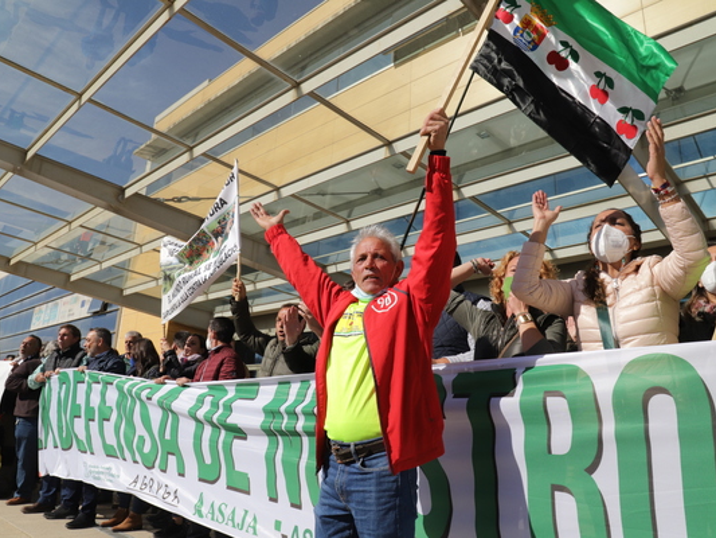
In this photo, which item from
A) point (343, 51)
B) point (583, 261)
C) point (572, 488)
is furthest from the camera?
point (583, 261)

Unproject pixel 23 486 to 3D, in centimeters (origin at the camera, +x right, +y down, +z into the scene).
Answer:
(-343, 223, 580)

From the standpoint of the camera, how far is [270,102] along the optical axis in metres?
7.32

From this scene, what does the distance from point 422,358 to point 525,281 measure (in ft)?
2.20

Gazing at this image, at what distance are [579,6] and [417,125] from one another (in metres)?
4.71

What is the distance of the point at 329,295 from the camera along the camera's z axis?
94.1 inches

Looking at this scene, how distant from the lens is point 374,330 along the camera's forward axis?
1997mm

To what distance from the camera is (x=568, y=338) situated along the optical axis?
276cm

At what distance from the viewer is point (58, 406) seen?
5.39 m

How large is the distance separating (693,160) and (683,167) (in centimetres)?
20

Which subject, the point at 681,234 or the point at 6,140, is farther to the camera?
the point at 6,140

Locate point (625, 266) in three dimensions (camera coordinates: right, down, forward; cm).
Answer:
(116, -1, 237)

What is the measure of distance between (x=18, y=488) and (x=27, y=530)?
4.57ft

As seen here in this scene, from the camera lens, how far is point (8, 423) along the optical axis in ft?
22.3

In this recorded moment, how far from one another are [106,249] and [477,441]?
12.9 m

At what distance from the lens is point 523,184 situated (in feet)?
28.1

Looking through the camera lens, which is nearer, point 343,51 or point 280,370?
point 280,370

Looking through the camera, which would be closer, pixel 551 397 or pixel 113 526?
pixel 551 397

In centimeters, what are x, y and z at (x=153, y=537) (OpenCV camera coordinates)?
(-159, 209, 437)

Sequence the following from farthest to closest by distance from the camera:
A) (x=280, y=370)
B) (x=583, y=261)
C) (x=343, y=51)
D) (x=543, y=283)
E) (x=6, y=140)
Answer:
(x=583, y=261)
(x=6, y=140)
(x=343, y=51)
(x=280, y=370)
(x=543, y=283)

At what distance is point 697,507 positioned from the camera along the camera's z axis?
1.70m

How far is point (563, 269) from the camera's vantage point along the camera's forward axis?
10958 mm

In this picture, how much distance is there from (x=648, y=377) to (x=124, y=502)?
4.54 meters
